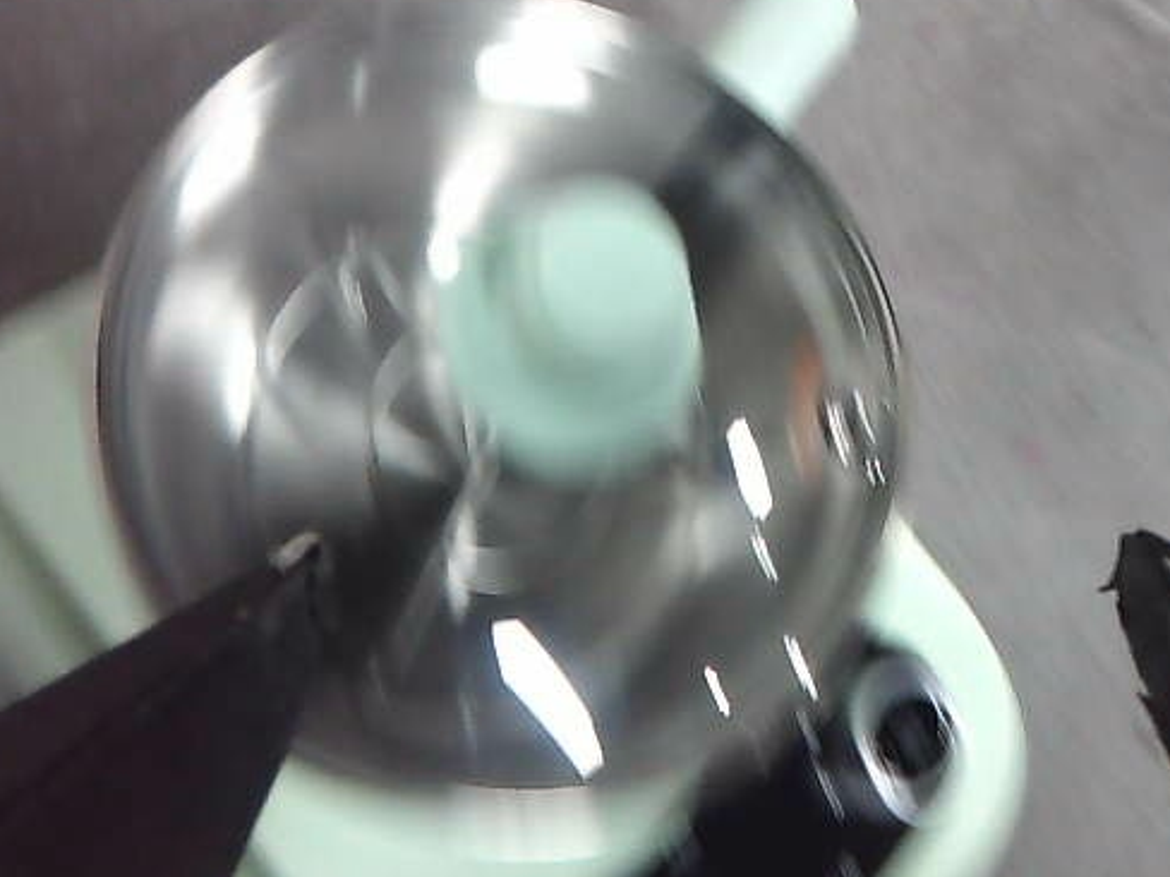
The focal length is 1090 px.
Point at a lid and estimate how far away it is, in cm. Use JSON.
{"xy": [475, 166], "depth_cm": 23.3}
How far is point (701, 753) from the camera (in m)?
0.204
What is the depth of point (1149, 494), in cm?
44.3
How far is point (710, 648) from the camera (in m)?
0.212
